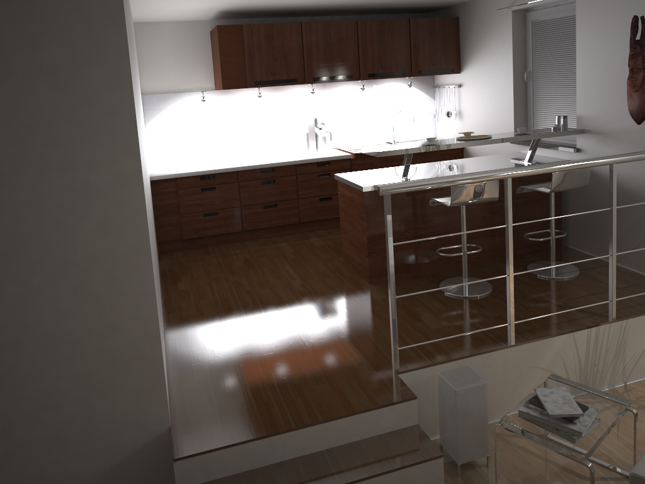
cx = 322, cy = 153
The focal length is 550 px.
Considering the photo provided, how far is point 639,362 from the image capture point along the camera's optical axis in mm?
3583

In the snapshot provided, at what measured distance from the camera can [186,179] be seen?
5.50 metres

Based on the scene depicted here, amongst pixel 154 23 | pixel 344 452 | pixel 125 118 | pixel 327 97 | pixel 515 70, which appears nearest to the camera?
pixel 125 118

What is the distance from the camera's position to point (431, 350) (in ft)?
10.7

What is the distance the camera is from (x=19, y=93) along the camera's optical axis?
7.65ft

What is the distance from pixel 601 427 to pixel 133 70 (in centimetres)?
289

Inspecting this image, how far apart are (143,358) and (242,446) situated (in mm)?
616

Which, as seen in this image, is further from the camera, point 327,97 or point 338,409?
point 327,97

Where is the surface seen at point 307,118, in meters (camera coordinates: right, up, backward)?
(-0.17, 0.39, -6.24)

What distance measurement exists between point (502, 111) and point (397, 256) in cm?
216

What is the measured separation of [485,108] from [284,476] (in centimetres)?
438

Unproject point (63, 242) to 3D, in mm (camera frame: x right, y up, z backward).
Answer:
(-1148, -396, -2449)

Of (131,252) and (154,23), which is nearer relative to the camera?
(131,252)

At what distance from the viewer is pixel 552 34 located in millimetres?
5044

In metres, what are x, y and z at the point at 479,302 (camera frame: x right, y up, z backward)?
(1.10, -1.05, -3.88)

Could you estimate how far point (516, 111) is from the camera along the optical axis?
5481mm

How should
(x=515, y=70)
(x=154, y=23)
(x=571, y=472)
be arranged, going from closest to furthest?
1. (x=571, y=472)
2. (x=515, y=70)
3. (x=154, y=23)

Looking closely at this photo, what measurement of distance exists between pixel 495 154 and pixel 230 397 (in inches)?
155

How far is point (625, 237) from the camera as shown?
4318 mm

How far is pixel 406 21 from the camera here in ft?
19.8

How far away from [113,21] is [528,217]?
12.3 ft

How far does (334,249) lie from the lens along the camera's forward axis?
17.4ft

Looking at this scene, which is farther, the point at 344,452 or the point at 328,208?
the point at 328,208
